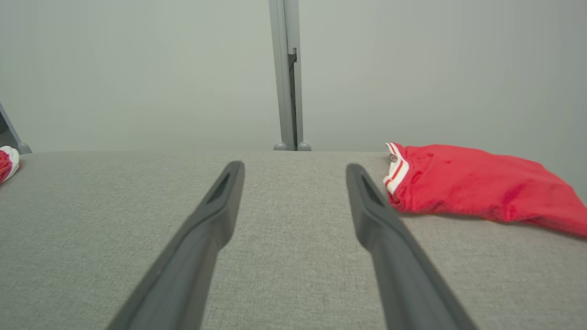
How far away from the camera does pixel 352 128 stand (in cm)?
70.4

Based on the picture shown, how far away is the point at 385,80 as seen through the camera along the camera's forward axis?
24.69 inches

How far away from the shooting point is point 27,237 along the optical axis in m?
0.288

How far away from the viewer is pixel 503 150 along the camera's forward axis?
0.660 metres

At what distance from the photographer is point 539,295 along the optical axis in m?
0.201

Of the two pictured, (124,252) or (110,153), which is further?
(110,153)

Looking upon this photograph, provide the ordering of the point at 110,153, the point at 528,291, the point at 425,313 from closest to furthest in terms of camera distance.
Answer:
the point at 425,313 → the point at 528,291 → the point at 110,153

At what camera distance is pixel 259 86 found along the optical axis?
0.682 m

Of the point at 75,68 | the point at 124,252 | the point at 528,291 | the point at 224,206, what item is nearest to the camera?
the point at 224,206

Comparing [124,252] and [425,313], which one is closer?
[425,313]

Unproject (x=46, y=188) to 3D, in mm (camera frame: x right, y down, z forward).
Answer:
(-372, 35, 385)

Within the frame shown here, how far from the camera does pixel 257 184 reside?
1.155ft

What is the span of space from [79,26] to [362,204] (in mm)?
929

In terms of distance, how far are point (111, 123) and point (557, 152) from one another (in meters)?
1.284

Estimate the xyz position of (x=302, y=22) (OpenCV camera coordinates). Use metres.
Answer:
(0.020, -0.335, 0.592)

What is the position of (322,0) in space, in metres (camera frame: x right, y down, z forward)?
(0.064, -0.369, 0.563)

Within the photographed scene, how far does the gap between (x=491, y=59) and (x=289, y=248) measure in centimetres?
63.6

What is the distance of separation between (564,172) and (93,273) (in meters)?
1.009

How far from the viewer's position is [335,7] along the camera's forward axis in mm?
565

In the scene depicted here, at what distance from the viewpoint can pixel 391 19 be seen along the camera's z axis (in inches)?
21.98

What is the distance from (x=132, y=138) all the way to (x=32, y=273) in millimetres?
674

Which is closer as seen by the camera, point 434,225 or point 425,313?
point 425,313

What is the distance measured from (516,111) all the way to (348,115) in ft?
1.339
